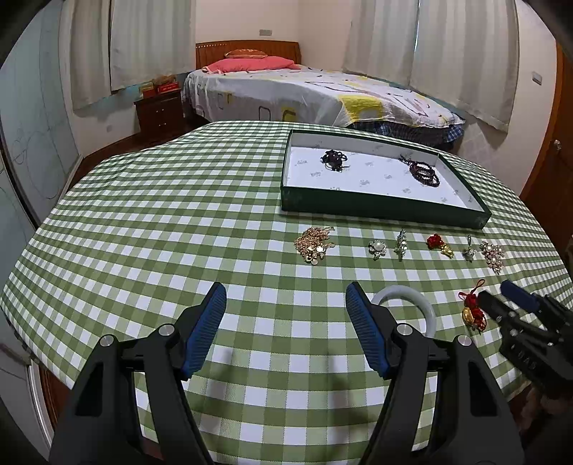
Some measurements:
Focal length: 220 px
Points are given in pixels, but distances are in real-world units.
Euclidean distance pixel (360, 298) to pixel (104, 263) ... 27 centimetres
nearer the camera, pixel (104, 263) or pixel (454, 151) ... pixel (104, 263)
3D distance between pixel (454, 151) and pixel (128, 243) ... 208 centimetres
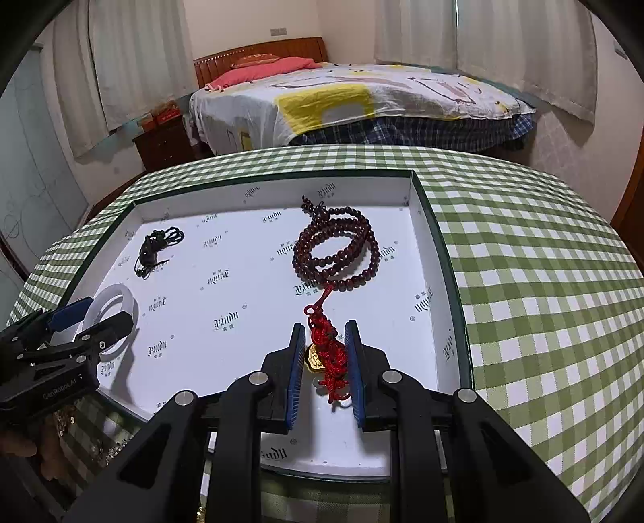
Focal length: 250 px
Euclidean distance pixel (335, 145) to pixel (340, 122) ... 12 centimetres
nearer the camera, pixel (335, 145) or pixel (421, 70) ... pixel (335, 145)
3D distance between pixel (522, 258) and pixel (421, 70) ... 165 centimetres
